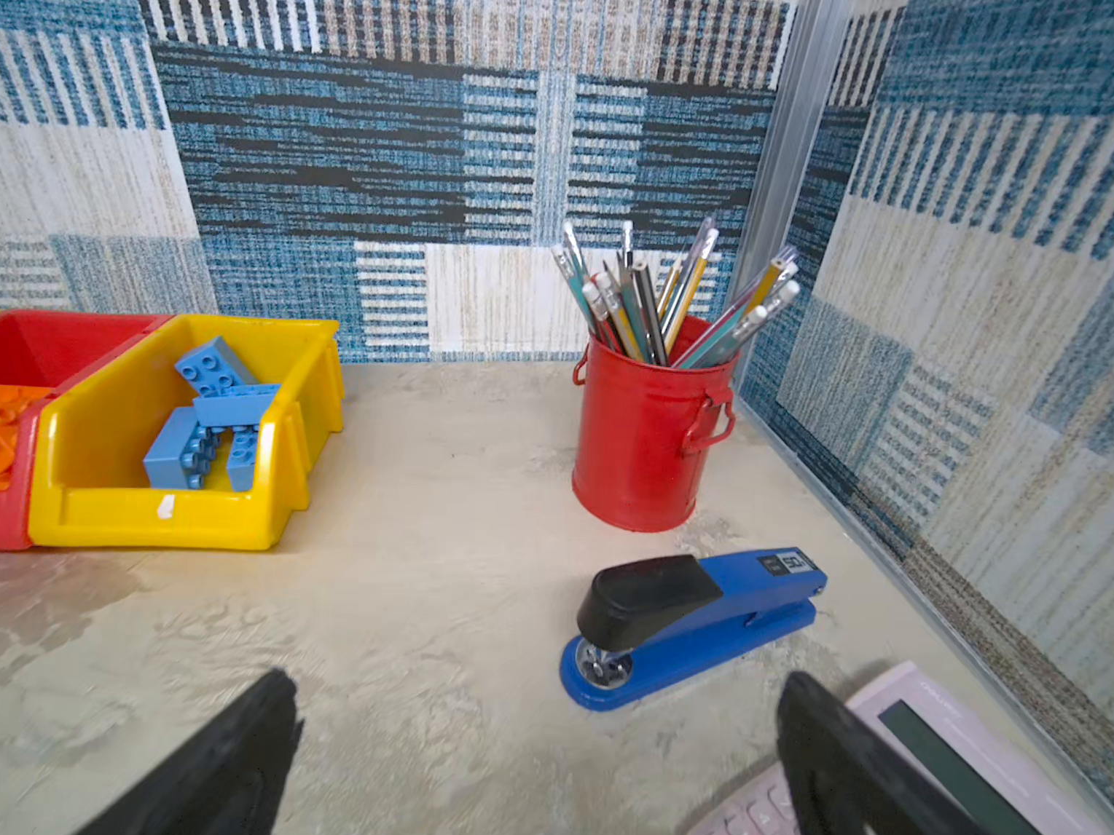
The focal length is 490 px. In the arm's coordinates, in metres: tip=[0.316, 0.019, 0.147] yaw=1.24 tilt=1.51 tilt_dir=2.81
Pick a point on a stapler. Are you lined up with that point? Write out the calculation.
Stapler: pixel (693, 619)
Where the gripper would land if lowered vertically: below the image
Gap right in the image ≈ 0.081 m
Gap up in the image ≈ 0.101 m
Image right, in the arm's axes = (cos(yaw), sin(yaw)) = (cos(1.24), sin(1.24)) = (0.325, 0.946)
Image up, in the arm's axes = (-sin(yaw), cos(yaw)) = (-0.946, 0.325)
Move = gap right · image right + gap up · image up = 0.081 · (0.325, 0.946) + 0.101 · (-0.946, 0.325) = (-0.069, 0.109) m
Goal = tip + move = (0.316, 0.019) + (-0.069, 0.109) = (0.247, 0.128) m
Length of the move = √((-0.069)² + 0.109²) = 0.129 m
Lined up (within 0.02 m)? 0.129 ≥ 0.02, so no
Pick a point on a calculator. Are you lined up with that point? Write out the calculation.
Calculator: pixel (966, 780)
Where the gripper would land if lowered vertically: below the image
Gap right in the image ≈ 0.185 m
Gap up in the image ≈ 0.049 m
Image right, in the arm's axes = (cos(yaw), sin(yaw)) = (cos(1.24), sin(1.24)) = (0.325, 0.946)
Image up, in the arm's axes = (-sin(yaw), cos(yaw)) = (-0.946, 0.325)
Move = gap right · image right + gap up · image up = 0.185 · (0.325, 0.946) + 0.049 · (-0.946, 0.325) = (0.014, 0.191) m
Goal = tip + move = (0.316, 0.019) + (0.014, 0.191) = (0.330, 0.210) m
Length of the move = √(0.014² + 0.191²) = 0.192 m
Lined up (within 0.02 m)? 0.192 ≥ 0.02, so no
